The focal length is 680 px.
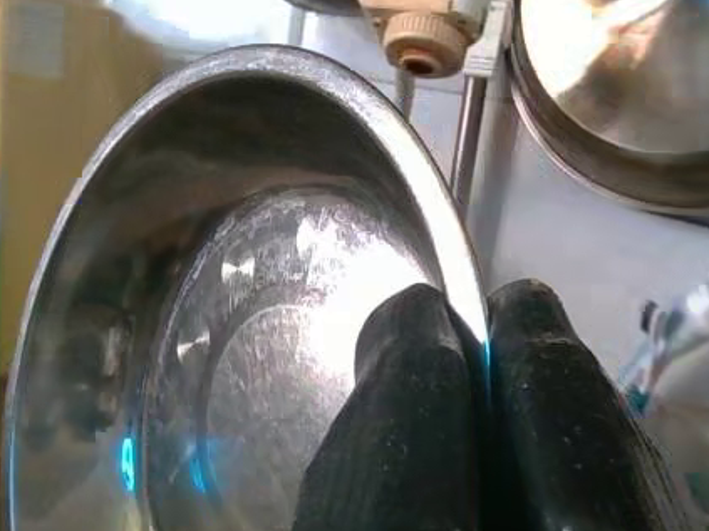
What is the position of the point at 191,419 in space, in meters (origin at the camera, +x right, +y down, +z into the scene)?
(-0.045, 0.043, 0.190)

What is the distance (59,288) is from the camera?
18.8 centimetres

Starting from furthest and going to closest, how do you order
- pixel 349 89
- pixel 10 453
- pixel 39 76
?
pixel 39 76, pixel 10 453, pixel 349 89

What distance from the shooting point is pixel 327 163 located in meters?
0.155

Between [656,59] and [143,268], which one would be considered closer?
[143,268]

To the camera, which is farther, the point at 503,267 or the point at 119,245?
the point at 503,267

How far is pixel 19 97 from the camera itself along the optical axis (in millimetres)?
457

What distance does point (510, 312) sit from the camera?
0.290ft

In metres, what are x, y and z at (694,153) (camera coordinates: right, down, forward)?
(0.204, -0.067, 0.391)

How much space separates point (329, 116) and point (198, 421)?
0.329 feet

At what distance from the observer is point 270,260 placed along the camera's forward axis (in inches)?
6.92

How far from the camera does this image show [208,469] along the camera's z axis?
18.3cm

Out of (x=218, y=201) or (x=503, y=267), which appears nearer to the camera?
(x=218, y=201)

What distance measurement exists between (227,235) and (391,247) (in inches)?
2.28

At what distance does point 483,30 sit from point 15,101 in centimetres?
31.4

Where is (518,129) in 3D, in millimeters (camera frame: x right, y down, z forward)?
(124, -103, 505)

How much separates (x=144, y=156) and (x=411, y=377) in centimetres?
12.1

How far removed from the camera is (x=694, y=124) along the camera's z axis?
15.32 inches

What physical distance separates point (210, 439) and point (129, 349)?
3.8cm

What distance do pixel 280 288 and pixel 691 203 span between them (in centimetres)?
34.7

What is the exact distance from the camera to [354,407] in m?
0.070

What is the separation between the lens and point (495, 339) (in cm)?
8.4

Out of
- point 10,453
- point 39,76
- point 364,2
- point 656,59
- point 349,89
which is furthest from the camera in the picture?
point 39,76
